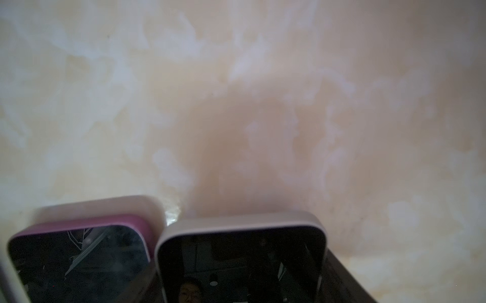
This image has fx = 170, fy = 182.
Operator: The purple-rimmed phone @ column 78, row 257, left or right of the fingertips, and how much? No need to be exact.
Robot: 8 centimeters to the left.
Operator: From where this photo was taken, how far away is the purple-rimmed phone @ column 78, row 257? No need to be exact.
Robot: 9 centimeters.
